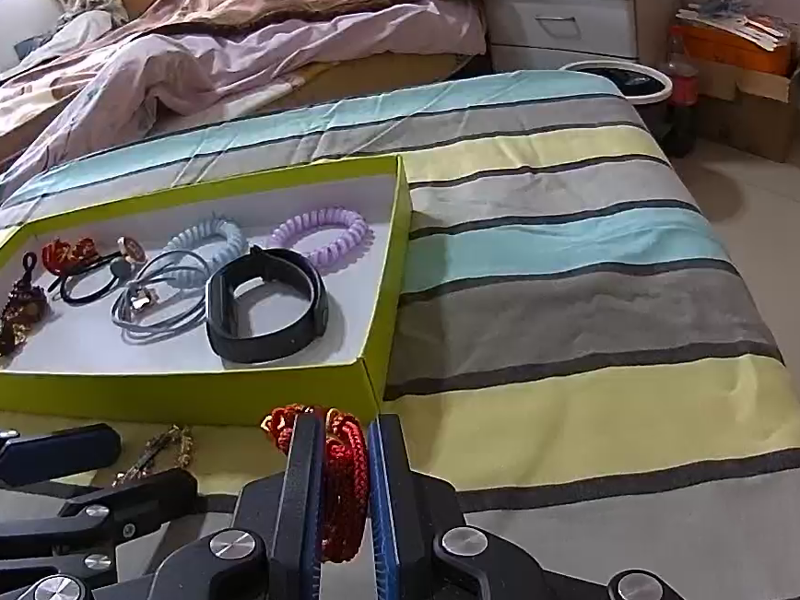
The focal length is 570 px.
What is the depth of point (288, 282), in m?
0.274
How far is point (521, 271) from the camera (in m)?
0.243
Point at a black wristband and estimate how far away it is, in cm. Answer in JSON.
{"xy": [290, 268], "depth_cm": 26.5}
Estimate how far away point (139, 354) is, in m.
0.264
